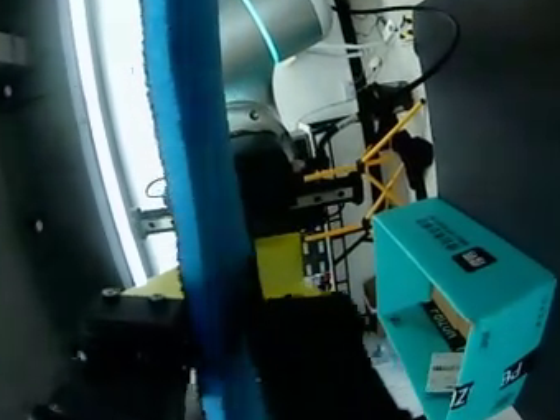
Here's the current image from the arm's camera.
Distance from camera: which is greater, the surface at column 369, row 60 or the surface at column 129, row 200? surface at column 129, row 200
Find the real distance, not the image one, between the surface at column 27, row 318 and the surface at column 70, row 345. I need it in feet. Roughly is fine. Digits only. 2
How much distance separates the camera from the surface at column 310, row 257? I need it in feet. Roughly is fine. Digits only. 10
